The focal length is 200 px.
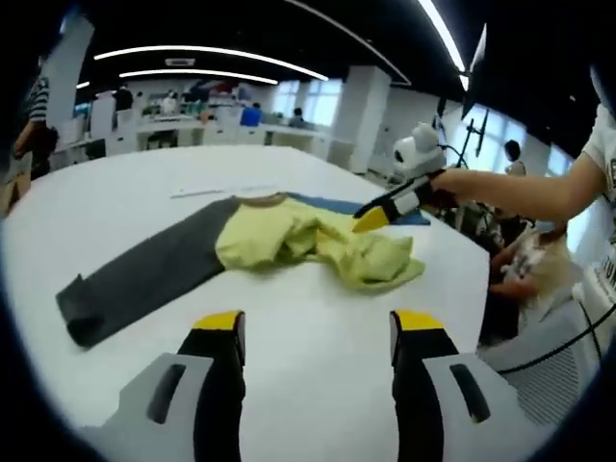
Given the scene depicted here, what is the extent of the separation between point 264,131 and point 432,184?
8.065 feet

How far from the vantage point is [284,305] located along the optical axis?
218mm

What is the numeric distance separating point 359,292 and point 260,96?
6417mm

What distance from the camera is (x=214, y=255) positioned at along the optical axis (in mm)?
255

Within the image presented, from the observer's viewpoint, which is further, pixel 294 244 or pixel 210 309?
pixel 294 244

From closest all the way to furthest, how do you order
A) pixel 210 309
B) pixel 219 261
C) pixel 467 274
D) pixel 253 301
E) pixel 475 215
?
pixel 210 309 → pixel 253 301 → pixel 219 261 → pixel 467 274 → pixel 475 215

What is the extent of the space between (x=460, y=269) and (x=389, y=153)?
4673mm

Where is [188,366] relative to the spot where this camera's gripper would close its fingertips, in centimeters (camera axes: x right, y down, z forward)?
(-4.6, 0.2, -7.2)

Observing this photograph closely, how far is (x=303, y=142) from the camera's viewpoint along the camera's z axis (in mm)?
2986

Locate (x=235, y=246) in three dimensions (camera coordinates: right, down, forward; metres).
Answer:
(-0.107, 0.026, 0.255)

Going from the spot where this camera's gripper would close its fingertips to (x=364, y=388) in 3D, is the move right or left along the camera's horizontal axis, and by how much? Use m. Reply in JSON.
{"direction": "right", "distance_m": 0.047}

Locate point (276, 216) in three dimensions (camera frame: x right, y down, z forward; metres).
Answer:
(-0.076, -0.021, 0.385)

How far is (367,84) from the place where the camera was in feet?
11.269

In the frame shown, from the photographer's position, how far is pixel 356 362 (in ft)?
0.557

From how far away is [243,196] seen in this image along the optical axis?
1.436ft

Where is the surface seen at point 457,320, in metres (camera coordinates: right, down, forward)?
(0.218, 0.145, 0.236)

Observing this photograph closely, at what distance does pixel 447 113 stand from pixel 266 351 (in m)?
4.970

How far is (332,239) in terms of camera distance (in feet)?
1.006

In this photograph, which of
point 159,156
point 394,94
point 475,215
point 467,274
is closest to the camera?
point 467,274

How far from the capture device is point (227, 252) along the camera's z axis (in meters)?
0.245

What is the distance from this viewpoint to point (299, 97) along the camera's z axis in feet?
16.502

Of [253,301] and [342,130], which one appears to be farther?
[342,130]

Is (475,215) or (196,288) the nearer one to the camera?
(196,288)

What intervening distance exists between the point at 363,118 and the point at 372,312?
428.2 centimetres

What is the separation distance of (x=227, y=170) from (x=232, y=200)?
0.805 feet

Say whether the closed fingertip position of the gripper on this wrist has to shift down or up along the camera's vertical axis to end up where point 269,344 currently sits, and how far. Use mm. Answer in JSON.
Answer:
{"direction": "down", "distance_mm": 62}

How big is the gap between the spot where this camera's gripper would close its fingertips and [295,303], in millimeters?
109
